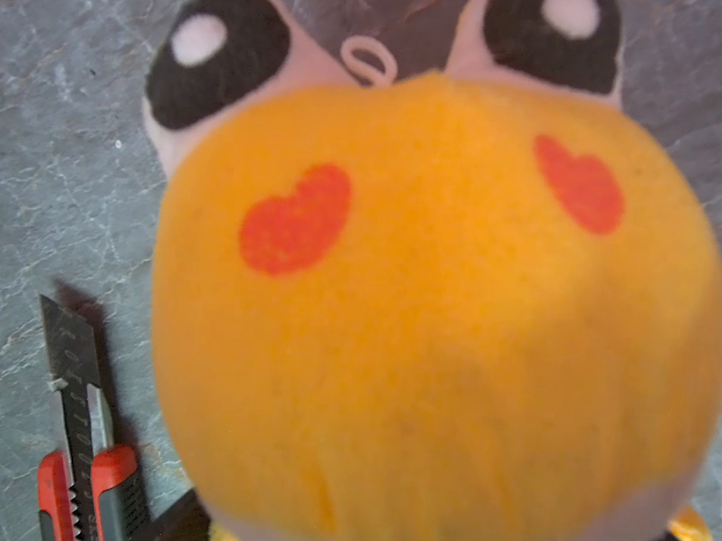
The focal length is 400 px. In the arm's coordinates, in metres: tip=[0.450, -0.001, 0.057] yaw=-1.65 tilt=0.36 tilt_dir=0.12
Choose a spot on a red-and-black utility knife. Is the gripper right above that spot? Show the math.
Red-and-black utility knife: at (92, 495)
Spot straight below the gripper: (401, 426)
Gap right in the image ≈ -0.105 m
Gap up in the image ≈ -0.021 m
Image right, in the arm's axes = (cos(yaw), sin(yaw)) = (cos(-1.65), sin(-1.65)) = (-0.079, -0.997)
Image up, in the arm's axes = (-sin(yaw), cos(yaw)) = (0.997, -0.079)
Move = gap right × image right + gap up × image up = -0.105 × (-0.079, -0.997) + (-0.021) × (0.997, -0.079) = (-0.013, 0.106) m
New position = tip + move = (0.450, -0.001) + (-0.013, 0.106) = (0.437, 0.105) m
Length of the move = √((-0.013)² + 0.106²) = 0.107 m
Lined up (within 0.02 m)? 0.107 ≥ 0.02, so no
